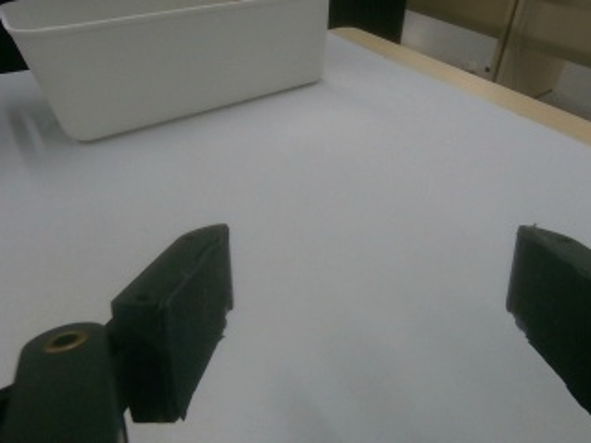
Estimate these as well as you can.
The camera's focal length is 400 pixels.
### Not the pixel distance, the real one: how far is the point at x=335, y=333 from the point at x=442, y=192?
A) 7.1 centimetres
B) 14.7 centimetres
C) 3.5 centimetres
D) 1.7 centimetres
B)

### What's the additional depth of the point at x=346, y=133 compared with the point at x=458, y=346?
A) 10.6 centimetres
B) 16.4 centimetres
B)

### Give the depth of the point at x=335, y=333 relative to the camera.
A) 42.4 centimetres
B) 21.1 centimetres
B)

